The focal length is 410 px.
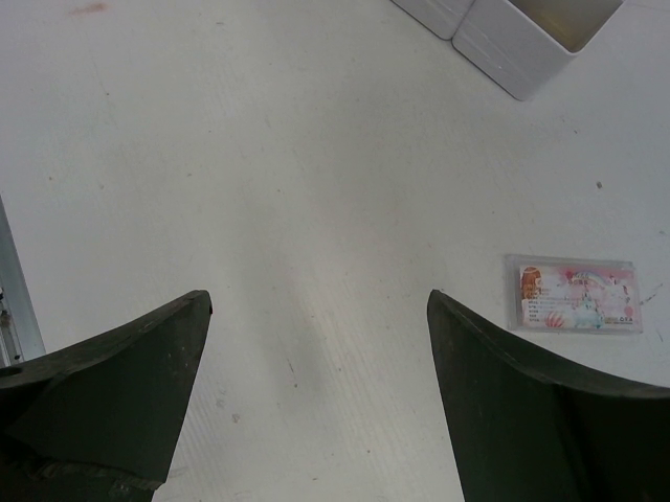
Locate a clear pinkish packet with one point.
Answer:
(574,294)

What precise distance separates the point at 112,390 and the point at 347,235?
259 millimetres

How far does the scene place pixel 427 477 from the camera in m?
0.304

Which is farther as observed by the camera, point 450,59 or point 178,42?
point 450,59

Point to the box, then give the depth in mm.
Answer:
[523, 37], 330 mm

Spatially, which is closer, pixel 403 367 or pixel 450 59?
pixel 403 367

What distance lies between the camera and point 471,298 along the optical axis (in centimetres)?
33.7

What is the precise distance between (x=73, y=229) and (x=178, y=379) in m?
0.245

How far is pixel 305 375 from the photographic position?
30.7 cm

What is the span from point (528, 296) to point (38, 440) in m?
0.340

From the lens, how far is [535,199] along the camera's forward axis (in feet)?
1.202

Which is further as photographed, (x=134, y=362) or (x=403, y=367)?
(x=403, y=367)

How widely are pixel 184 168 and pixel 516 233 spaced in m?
0.285

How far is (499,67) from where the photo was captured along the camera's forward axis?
36.7 centimetres

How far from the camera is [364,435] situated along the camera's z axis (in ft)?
0.998

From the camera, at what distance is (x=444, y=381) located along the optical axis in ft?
0.426

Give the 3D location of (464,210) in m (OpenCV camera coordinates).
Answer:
(0.111, -0.040, 0.354)

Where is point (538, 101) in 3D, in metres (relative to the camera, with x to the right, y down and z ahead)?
(0.194, -0.149, 0.389)

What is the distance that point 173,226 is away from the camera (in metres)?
0.316
